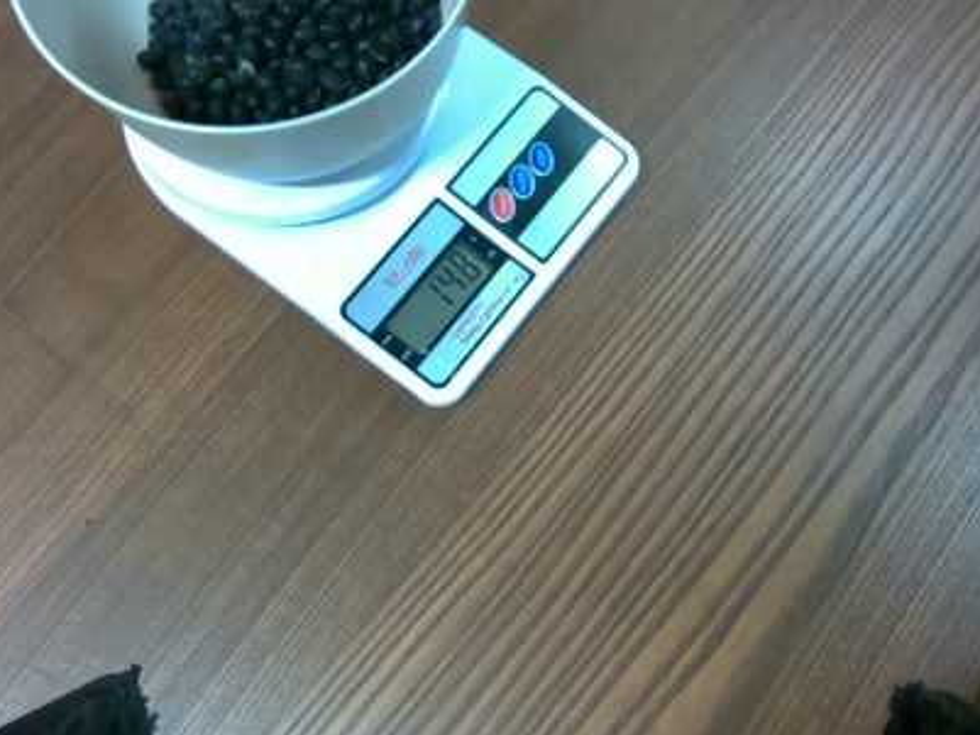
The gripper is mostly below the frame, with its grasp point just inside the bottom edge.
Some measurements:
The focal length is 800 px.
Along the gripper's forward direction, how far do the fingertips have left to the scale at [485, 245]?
Roughly 274 mm ahead of the tips.
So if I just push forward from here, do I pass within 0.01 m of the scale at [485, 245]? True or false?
False
